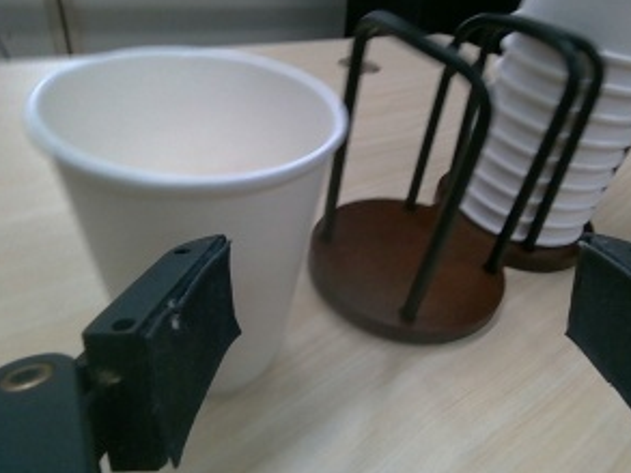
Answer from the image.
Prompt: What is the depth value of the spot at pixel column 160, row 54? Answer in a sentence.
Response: The spot at pixel column 160, row 54 has a depth from the camera of 6.6 inches.

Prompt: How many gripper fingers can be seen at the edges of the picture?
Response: Two gripper fingers are visible, one on the left and one on the right.

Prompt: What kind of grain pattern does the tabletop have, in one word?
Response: Woodgrain

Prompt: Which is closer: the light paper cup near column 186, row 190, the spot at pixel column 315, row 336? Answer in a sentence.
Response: Depth-wise, of the light paper cup near column 186, row 190 and the spot at pixel column 315, row 336, the nearer is the light paper cup near column 186, row 190.

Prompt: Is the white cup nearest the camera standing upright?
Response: Yes, it is standing upright with its open rim facing up.

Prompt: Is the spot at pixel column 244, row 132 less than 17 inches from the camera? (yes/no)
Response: Yes

